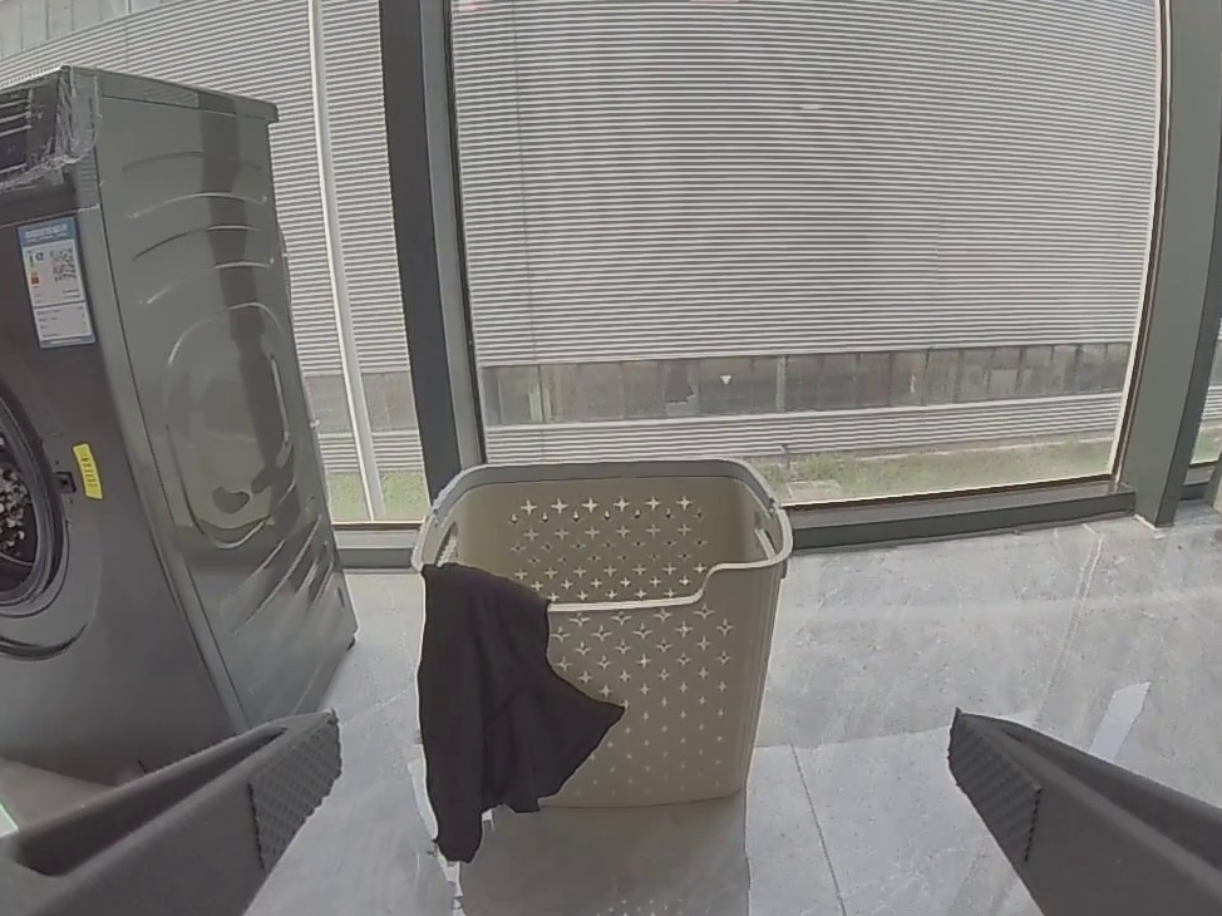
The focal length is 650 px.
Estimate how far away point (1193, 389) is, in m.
1.09
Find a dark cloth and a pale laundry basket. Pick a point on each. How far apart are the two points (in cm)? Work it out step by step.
Dark cloth: pixel (504, 725), depth ≈ 59.3 cm
Pale laundry basket: pixel (655, 565), depth ≈ 85.5 cm
Offset across the image ≈ 18.5 cm
Depth offset = 85.5 − 59.3 = 26.2 cm
Distance = √(offset across the image² + depth offset²) = √(18.5² + 26.2²) = 32.1 cm
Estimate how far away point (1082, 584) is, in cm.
104.1
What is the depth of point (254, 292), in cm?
74.1
